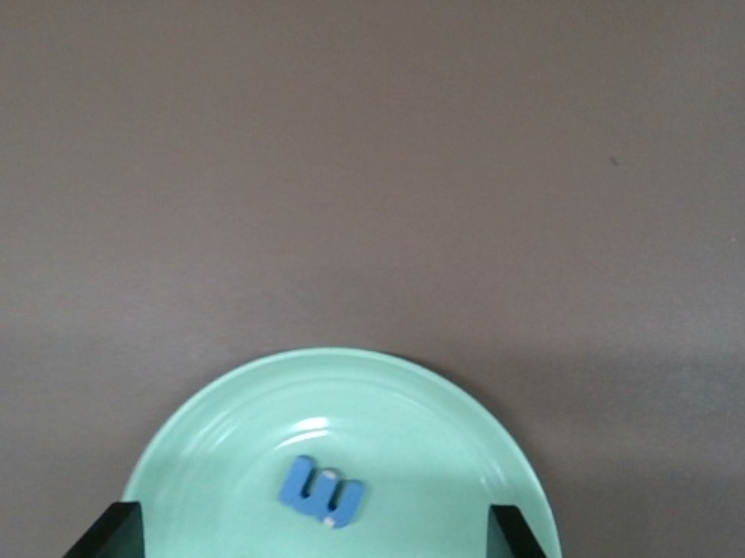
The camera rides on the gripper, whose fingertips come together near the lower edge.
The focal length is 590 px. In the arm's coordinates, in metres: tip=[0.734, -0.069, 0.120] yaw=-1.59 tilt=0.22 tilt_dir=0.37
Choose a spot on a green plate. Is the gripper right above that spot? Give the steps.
Green plate: pixel (468, 445)
Where the gripper would land: (352, 474)
Offset right in the image ≈ 0.055 m
Offset up in the image ≈ 0.013 m
Image right, in the arm's axes = (cos(yaw), sin(yaw)) = (cos(-1.59), sin(-1.59)) = (-0.019, -1.000)
Image up, in the arm's axes = (-sin(yaw), cos(yaw)) = (1.000, -0.019)
Move = offset right × image right + offset up × image up = 0.055 × (-0.019, -1.000) + 0.013 × (1.000, -0.019) = (0.012, -0.055) m
Target = tip + move = (0.734, -0.069) + (0.012, -0.055) = (0.746, -0.124) m
Length of the move = √(0.012² + (-0.055)²) = 0.056 m
Lined up (within 0.02 m)? 0.056 ≥ 0.02, so no
